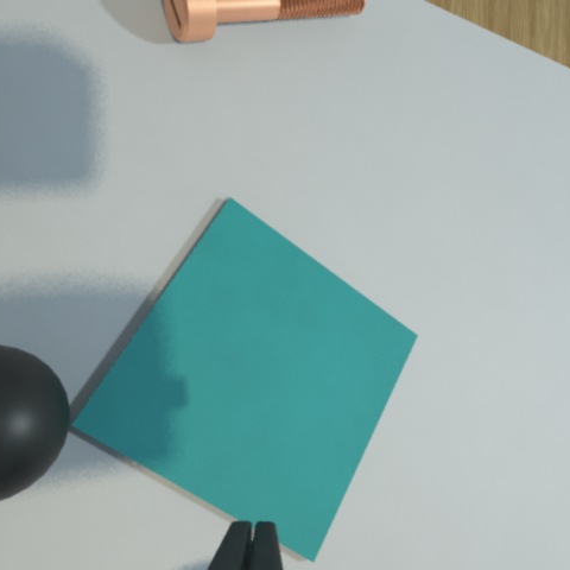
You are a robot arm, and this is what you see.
Prompt: How far back from the lens is the tile, in m? Just the number.
Response: 0.187

Prompt: How far back from the lens is the spot at pixel (55, 292), in m? Just the number.
Response: 0.170

Prompt: From the wrist cam's point of view, where is the tile relative to the gripper's aim, horizontally and vertically, in m?
Response: 0.008 to the left and 0.004 up

Prompt: Identify whether the spot at pixel (55, 292) is left or right of the gripper in the image.
Response: left

Prompt: Q: Based on the wrist camera image, which vertical direction must the end effector shift to point directly at the spot at pixel (55, 292)?
Response: up

